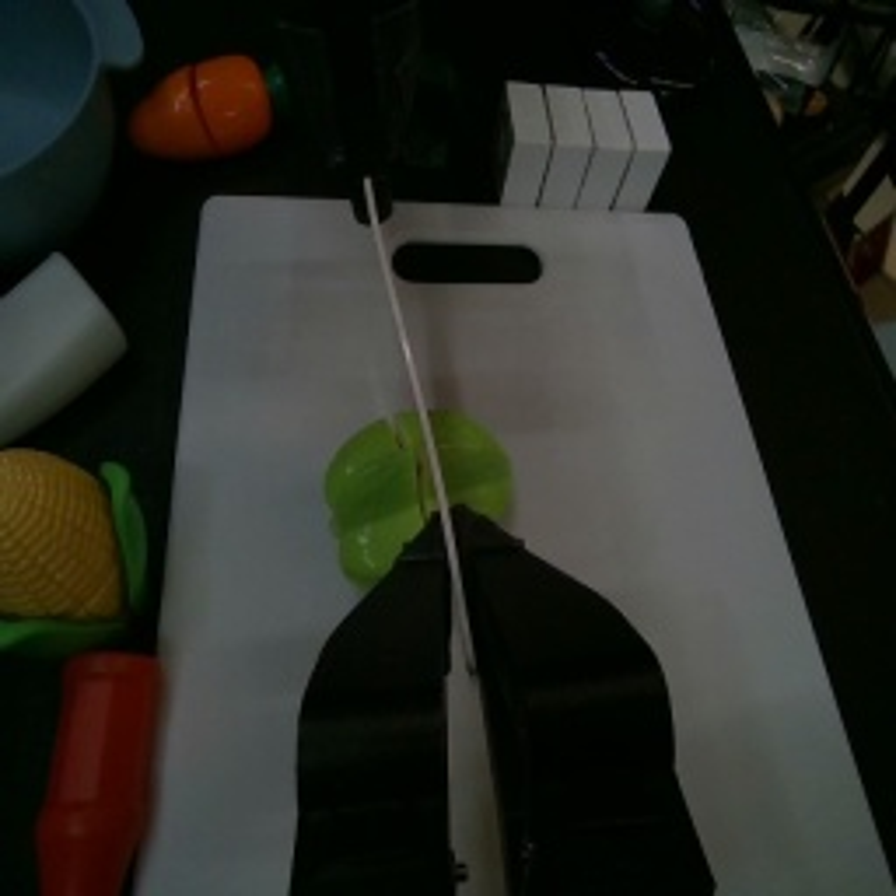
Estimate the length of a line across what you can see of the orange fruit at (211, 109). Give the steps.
Real span ≈ 7.1 cm
Edges: (130, 129), (269, 95)
Apparent span = √((269 − 130)² + (129 − 95)²) = 143 px
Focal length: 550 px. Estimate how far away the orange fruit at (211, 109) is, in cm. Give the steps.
Distance = focal length × real span ÷ apparent span = 550 × 7.1 ÷ 143 = 27.3 cm
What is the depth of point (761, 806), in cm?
21.8
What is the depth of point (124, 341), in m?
0.24
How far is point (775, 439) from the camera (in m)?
0.29
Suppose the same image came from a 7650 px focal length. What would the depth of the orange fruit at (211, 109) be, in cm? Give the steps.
Distance = focal length × real span ÷ apparent span = 7650 × 7.1 ÷ 143 = 379.8 cm
